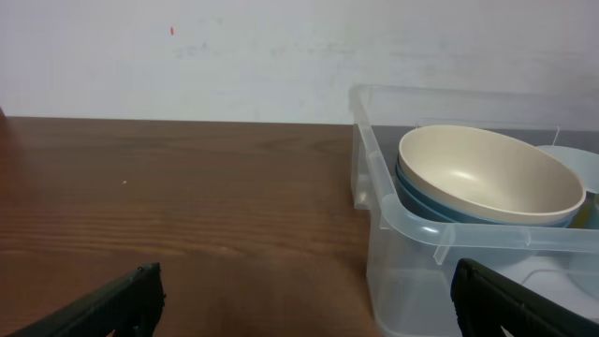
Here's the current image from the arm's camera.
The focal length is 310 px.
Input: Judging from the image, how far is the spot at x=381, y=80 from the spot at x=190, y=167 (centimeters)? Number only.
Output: 38.0
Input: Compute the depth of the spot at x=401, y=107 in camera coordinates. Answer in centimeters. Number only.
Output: 39.5
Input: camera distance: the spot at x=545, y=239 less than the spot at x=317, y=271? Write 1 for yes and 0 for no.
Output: 1
